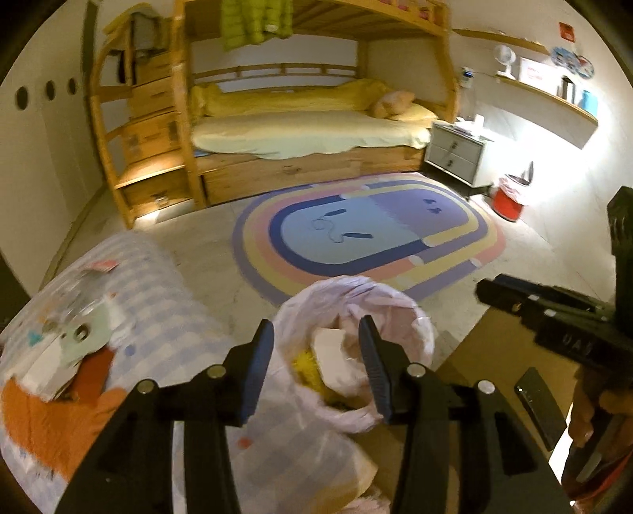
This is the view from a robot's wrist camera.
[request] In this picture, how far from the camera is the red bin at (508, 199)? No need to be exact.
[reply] Around 115 centimeters.
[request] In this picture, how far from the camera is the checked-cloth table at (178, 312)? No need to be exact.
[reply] Around 23 centimeters.
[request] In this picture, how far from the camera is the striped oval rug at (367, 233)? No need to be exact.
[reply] Around 103 centimeters.
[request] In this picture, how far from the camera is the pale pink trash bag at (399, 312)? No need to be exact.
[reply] Around 43 centimeters.
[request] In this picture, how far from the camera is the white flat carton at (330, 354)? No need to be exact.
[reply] Around 48 centimeters.
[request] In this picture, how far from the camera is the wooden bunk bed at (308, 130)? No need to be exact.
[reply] Around 115 centimeters.
